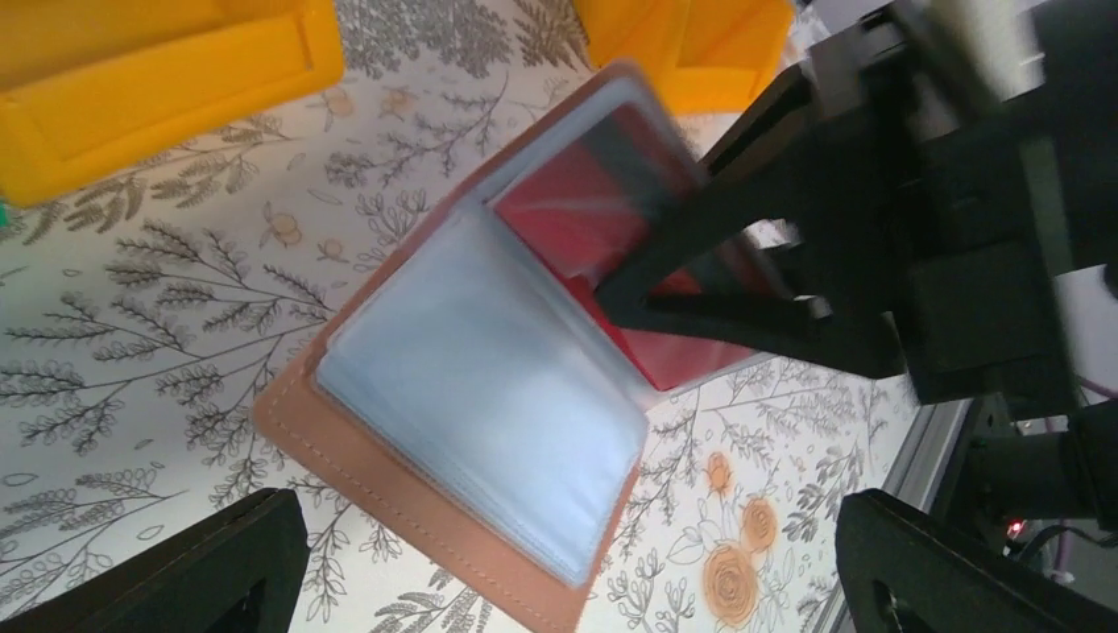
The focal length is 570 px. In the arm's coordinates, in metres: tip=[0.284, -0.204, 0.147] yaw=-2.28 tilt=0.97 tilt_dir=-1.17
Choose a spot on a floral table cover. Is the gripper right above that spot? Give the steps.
Floral table cover: at (179, 271)
Spot straight below the gripper: (438, 532)
Error right in the image: about -0.075 m
Error up in the image: about 0.087 m
Image right, in the arm's axes = (cos(yaw), sin(yaw)) = (cos(-2.28), sin(-2.28)) = (-0.651, -0.759)
Image up, in the arm's axes = (-sin(yaw), cos(yaw)) = (0.759, -0.651)
Move = error right * image right + error up * image up = -0.075 * (-0.651, -0.759) + 0.087 * (0.759, -0.651) = (0.115, 0.000) m
New position = tip + move = (0.284, -0.204) + (0.115, 0.000) = (0.399, -0.204) m
Distance to move = sqrt(0.115^2 + 0.000^2) = 0.115 m
Lined up (within 0.02 m)? 0.115 >= 0.02, so no
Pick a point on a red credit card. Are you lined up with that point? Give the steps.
Red credit card: at (584, 205)
Spot straight below the gripper: (438, 532)
Error right in the image: about 0.021 m
Error up in the image: about 0.084 m
Image right, in the arm's axes = (cos(yaw), sin(yaw)) = (cos(-2.28), sin(-2.28)) = (-0.651, -0.759)
Image up, in the arm's axes = (-sin(yaw), cos(yaw)) = (0.759, -0.651)
Move = error right * image right + error up * image up = 0.021 * (-0.651, -0.759) + 0.084 * (0.759, -0.651) = (0.050, -0.071) m
New position = tip + move = (0.284, -0.204) + (0.050, -0.071) = (0.334, -0.275) m
Distance to move = sqrt(0.050^2 + (-0.071)^2) = 0.087 m
Lined up (within 0.02 m)? 0.087 >= 0.02, so no
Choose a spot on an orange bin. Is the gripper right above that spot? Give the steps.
Orange bin: at (704, 45)
Spot straight below the gripper: (438, 532)
Error right in the image: about 0.196 m
Error up in the image: about 0.335 m
Image right, in the arm's axes = (cos(yaw), sin(yaw)) = (cos(-2.28), sin(-2.28)) = (-0.651, -0.759)
Image up, in the arm's axes = (-sin(yaw), cos(yaw)) = (0.759, -0.651)
Move = error right * image right + error up * image up = 0.196 * (-0.651, -0.759) + 0.335 * (0.759, -0.651) = (0.127, -0.367) m
New position = tip + move = (0.284, -0.204) + (0.127, -0.367) = (0.411, -0.571) m
Distance to move = sqrt(0.127^2 + (-0.367)^2) = 0.388 m
Lined up (within 0.02 m)? 0.388 >= 0.02, so no
